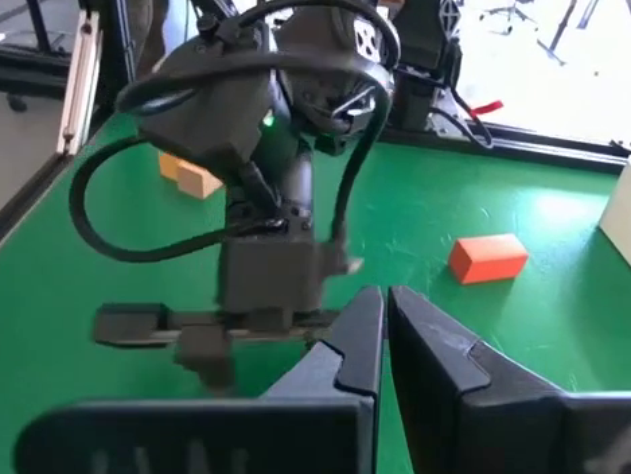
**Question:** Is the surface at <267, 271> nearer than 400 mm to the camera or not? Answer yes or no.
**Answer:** Yes

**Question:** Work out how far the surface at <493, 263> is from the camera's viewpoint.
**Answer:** 369 mm

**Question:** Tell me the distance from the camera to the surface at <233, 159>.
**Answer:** 203 mm

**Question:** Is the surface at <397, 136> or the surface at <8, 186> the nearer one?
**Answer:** The surface at <8, 186>

